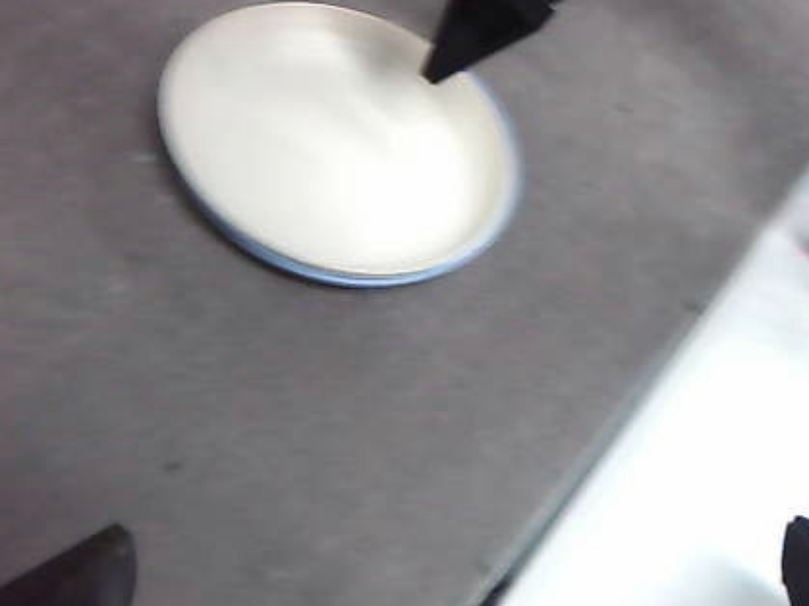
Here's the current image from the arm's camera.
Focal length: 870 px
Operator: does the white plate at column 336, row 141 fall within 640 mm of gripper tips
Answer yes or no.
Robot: yes
